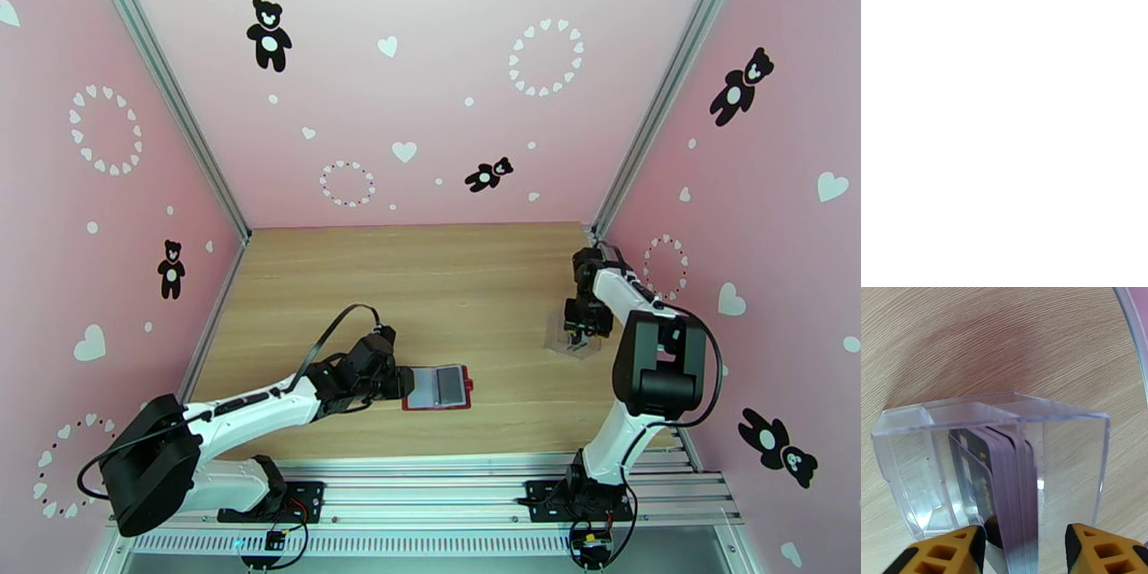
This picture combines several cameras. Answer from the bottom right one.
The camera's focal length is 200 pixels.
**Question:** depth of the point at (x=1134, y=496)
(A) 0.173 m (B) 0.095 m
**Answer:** (A) 0.173 m

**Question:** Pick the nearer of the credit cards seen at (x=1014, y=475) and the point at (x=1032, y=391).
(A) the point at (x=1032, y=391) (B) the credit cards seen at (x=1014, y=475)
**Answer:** (B) the credit cards seen at (x=1014, y=475)

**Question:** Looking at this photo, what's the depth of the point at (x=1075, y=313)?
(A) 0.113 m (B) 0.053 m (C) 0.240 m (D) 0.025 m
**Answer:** (A) 0.113 m

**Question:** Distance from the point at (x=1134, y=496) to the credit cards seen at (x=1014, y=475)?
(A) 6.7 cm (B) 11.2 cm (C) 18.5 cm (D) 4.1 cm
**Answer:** (C) 18.5 cm

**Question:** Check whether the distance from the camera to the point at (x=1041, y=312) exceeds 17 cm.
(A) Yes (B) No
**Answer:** (B) No

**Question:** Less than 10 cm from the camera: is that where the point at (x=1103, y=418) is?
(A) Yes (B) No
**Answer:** (B) No

